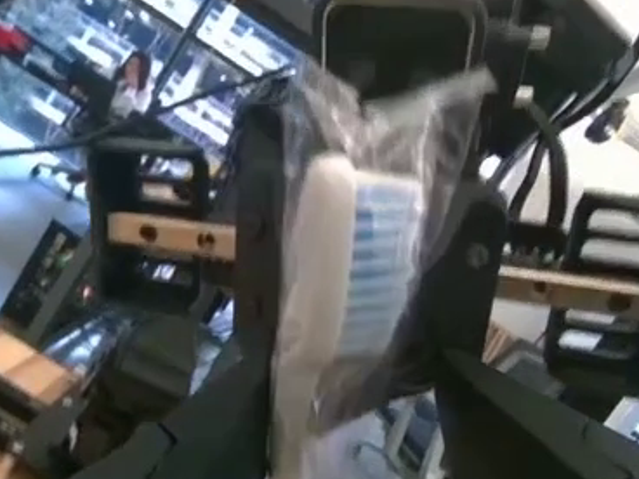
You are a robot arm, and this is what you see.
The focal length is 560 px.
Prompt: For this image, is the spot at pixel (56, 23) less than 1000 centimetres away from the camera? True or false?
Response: True.

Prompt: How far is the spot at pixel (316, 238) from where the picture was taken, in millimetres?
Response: 77 millimetres.

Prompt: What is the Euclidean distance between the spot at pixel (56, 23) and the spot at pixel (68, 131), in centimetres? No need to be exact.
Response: 78 centimetres.

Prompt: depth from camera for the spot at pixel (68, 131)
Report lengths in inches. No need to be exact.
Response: 154 inches.

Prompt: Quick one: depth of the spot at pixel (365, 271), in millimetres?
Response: 80 millimetres.

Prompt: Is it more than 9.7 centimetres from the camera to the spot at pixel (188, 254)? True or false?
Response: True.

